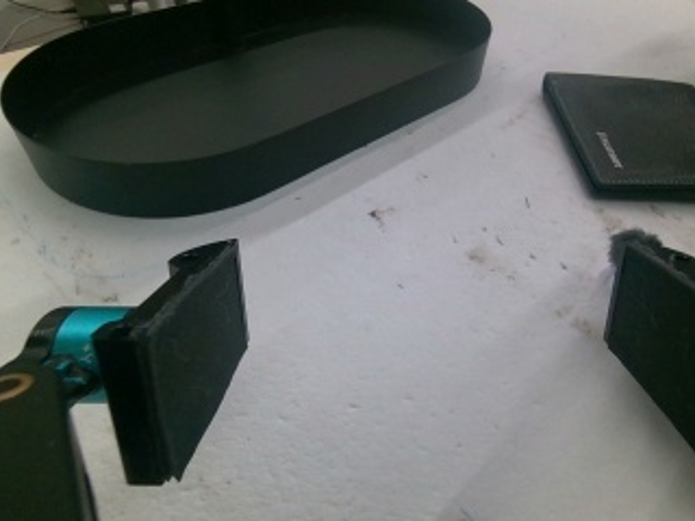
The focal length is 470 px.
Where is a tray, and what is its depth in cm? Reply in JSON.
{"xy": [250, 98], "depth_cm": 28.4}
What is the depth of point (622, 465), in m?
0.15
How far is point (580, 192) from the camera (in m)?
0.25
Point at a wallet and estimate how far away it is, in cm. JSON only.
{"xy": [659, 135], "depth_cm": 27.5}
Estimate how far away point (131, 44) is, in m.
0.28
